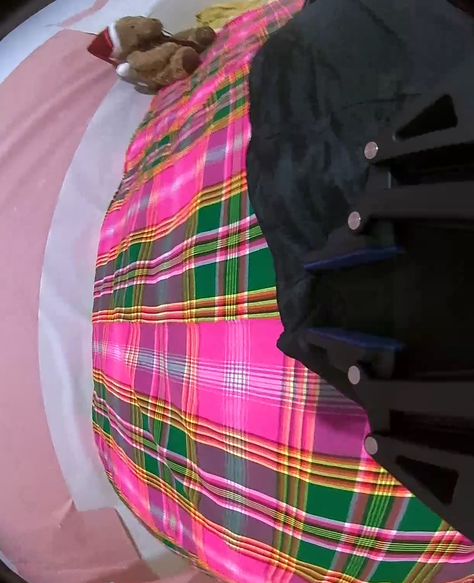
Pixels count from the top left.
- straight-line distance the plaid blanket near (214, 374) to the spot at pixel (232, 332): 0.048 m
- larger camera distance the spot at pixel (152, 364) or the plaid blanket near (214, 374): the spot at pixel (152, 364)
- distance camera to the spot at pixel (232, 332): 0.216 m
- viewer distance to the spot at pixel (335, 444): 0.129 m
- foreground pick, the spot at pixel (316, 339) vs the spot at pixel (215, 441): the spot at pixel (316, 339)
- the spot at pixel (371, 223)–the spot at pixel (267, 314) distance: 0.133 m
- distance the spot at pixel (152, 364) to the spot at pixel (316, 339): 0.260 m
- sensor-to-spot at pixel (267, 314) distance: 0.193 m
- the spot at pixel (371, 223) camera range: 0.068 m
